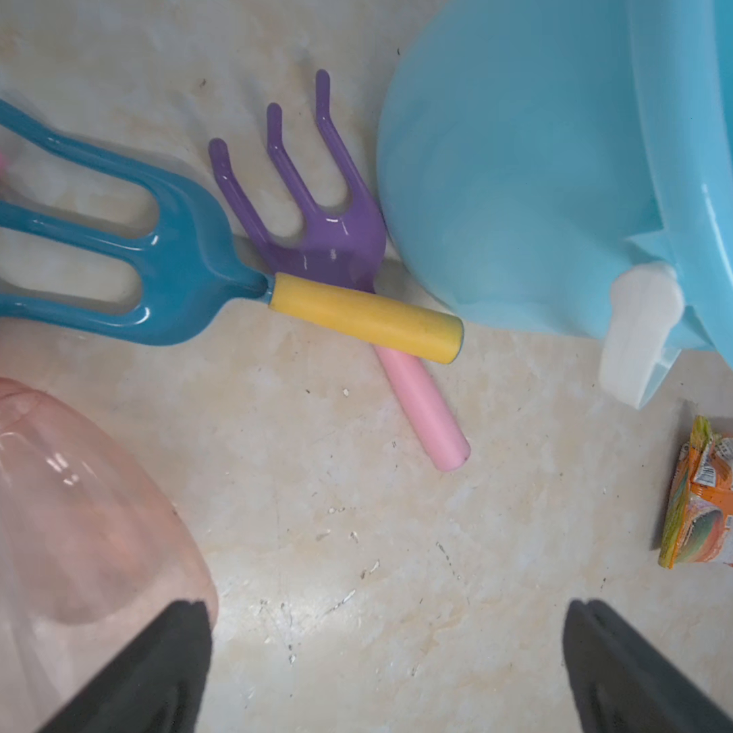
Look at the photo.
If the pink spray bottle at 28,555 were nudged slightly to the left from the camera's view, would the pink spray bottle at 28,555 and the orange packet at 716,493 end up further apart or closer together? Further apart
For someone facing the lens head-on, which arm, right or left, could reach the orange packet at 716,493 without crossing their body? Left
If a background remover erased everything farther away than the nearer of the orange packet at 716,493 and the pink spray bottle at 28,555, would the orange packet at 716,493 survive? No
